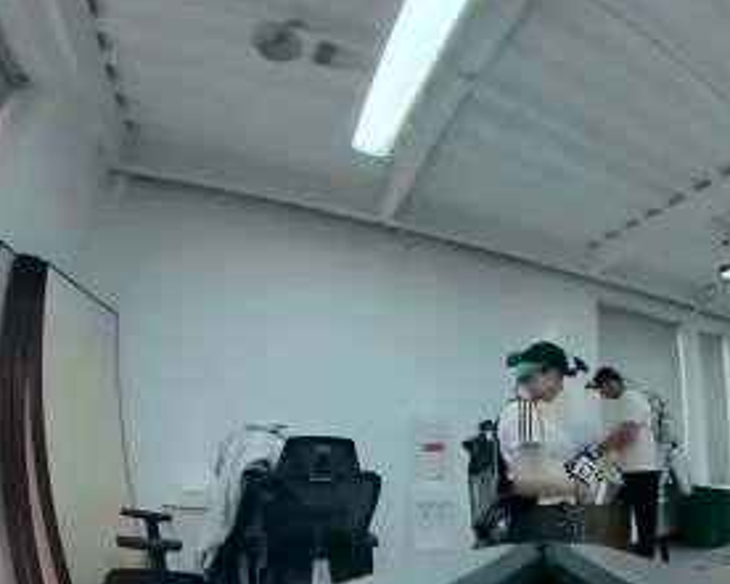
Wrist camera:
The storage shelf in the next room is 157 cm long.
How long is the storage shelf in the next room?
157 cm
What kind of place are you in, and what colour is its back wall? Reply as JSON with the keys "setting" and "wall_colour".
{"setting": "indoor room", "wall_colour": "white"}
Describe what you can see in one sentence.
Two people in white tops and dark caps or hair stand near the right side of a white-walled room, with a black office chair to their left and a bright light overhead.
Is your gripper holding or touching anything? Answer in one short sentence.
No object can be seen held or touched by the gripper.
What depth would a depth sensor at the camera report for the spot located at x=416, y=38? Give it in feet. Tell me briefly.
Estimated at 4.8ft.
